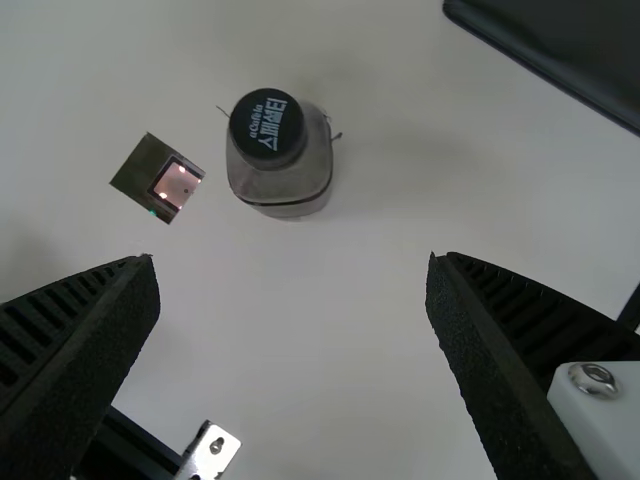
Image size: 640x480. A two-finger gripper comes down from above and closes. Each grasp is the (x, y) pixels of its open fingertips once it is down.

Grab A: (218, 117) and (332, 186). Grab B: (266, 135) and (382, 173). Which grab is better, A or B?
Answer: A

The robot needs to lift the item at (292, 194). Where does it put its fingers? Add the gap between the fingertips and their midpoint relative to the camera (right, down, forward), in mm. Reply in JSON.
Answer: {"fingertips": [[253, 79], [315, 214]], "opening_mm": 87, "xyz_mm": [-21, -54, 225]}

